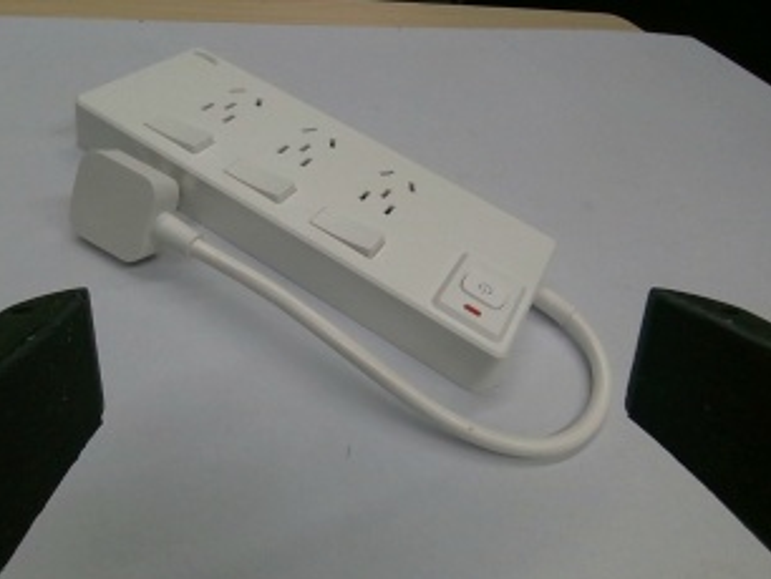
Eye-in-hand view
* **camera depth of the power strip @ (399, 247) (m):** 0.22
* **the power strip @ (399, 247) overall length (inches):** 8
